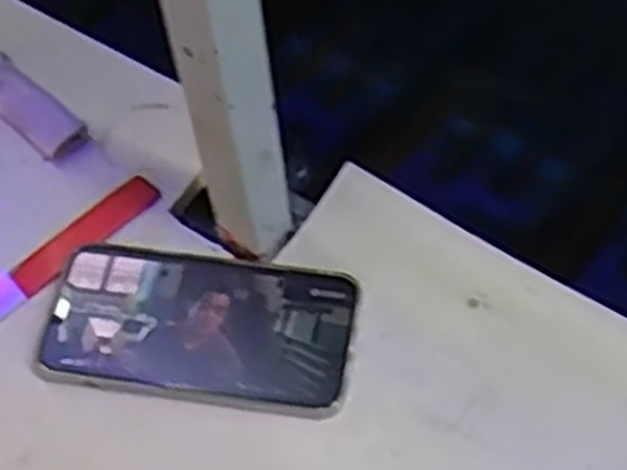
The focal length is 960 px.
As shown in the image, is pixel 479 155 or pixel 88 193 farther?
pixel 479 155

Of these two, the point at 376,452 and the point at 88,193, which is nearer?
the point at 376,452

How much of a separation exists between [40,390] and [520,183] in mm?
337

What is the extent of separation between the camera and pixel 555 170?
0.65 metres

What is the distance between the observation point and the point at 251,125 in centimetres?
44.8

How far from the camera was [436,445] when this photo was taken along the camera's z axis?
1.523ft

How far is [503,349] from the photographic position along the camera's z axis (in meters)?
0.49

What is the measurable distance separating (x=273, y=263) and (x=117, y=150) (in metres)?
0.13

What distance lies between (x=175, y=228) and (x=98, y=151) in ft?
0.26

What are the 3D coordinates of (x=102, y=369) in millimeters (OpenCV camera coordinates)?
(-108, 68, 488)

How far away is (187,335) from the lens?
495 millimetres

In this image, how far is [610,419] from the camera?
46.7 cm

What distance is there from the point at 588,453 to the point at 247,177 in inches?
8.29

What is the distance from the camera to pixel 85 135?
58.1cm

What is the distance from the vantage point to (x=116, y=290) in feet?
1.67

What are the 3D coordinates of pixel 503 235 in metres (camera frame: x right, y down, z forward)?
(0.122, 0.000, 0.622)

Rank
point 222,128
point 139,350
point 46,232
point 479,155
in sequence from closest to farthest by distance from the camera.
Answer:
point 222,128
point 139,350
point 46,232
point 479,155

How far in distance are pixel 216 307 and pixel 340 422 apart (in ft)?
0.29

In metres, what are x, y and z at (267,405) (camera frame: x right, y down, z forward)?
(-0.023, 0.085, 0.477)

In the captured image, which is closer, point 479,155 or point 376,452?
point 376,452

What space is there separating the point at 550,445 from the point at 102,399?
0.22m

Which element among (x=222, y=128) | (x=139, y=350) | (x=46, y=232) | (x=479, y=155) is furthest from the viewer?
(x=479, y=155)

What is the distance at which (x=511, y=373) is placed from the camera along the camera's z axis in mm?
485
